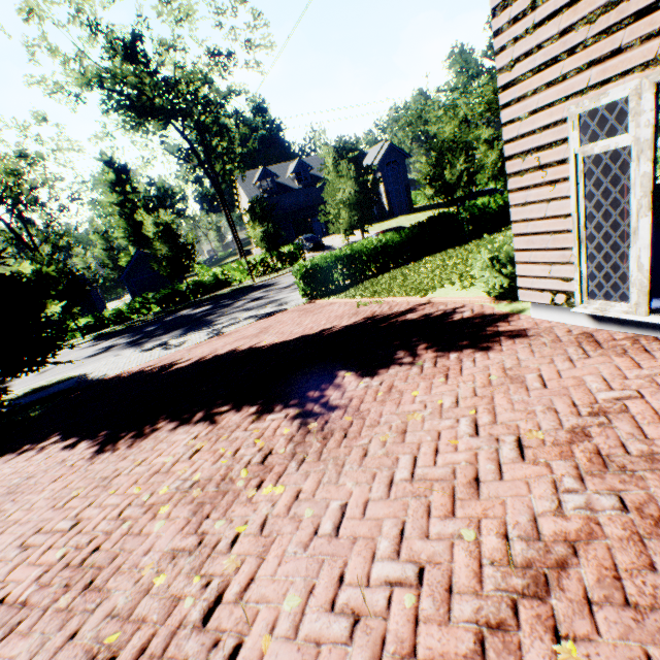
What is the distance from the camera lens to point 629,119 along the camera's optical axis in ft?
10.1

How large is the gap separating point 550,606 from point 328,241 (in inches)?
1551

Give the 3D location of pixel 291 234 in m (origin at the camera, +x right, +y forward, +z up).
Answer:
(-5.35, 45.69, 13.21)

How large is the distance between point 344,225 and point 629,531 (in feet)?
58.5

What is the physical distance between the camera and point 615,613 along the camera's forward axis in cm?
160

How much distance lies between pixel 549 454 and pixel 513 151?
11.9 feet

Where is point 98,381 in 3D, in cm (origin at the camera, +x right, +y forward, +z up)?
(-898, 1280, -198)

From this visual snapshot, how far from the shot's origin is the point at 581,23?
3.12m

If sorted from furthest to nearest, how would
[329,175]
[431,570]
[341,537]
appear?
[329,175]
[341,537]
[431,570]

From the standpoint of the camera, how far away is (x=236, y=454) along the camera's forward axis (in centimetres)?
389

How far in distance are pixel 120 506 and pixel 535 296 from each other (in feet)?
19.0

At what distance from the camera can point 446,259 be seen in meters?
13.0

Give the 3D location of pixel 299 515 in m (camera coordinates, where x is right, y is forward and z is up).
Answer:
(-0.25, 2.75, -1.54)

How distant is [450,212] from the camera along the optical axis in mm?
17234

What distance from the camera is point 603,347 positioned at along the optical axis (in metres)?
3.71

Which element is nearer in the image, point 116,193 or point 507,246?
point 507,246

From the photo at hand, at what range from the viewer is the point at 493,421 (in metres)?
3.11

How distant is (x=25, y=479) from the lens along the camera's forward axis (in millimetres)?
5188

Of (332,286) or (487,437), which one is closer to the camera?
(487,437)

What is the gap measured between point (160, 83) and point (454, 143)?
2006 centimetres

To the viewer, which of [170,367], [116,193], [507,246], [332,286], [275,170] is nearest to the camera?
[507,246]

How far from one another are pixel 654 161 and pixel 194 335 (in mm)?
15557

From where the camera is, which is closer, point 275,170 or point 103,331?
point 103,331
